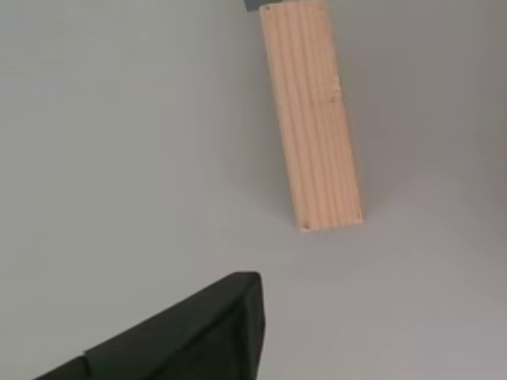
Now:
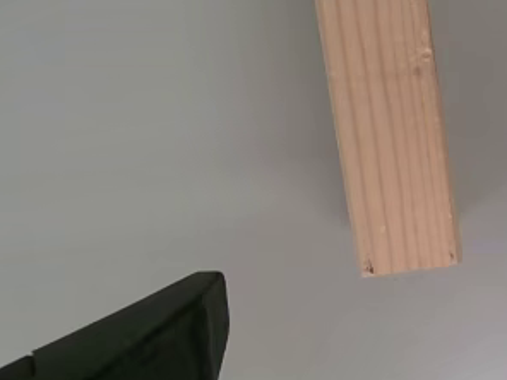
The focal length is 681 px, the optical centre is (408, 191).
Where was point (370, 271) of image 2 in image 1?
[306, 227]
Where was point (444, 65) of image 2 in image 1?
[353, 112]
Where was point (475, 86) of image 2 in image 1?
[375, 125]
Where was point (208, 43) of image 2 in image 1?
[193, 101]
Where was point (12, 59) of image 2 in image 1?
[55, 114]
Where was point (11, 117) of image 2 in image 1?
[51, 154]
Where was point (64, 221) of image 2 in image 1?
[85, 227]
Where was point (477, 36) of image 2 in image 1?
[374, 93]
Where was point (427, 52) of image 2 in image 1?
[338, 88]
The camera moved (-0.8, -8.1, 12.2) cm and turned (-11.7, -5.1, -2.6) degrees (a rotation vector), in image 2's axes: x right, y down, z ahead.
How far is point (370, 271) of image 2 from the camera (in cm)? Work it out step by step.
Match in image 1: (306, 227)
Lens distortion: small
With the camera's turn undone = (306, 227) rotated by (11.7, 5.1, 2.6) degrees = (368, 84)
Parallax in y = 84 - 271 = -187 px
Pixels from centre = 84 - 191 = -107 px
Depth = (focal length * move down - pixels from centre * move ahead) / parallax = (681 * (-8.1) - (-107) * 12.2) / (-187) = (-5516.1 - (-1305.4)) / (-187) = -4210.7 / (-187) = 22.5 cm
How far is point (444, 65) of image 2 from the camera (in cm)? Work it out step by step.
Match in image 1: (353, 112)
Lens distortion: small
With the camera's turn undone = (353, 112) rotated by (11.7, 5.1, 2.6) degrees = (420, -35)
Parallax in y = -35 - 65 = -100 px
Pixels from centre = -35 - 191 = -226 px
Depth = (focal length * move down - pixels from centre * move ahead) / parallax = (681 * (-8.1) - (-226) * 12.2) / (-100) = (-5516.1 - (-2757.2)) / (-100) = -2758.9 / (-100) = 27.6 cm
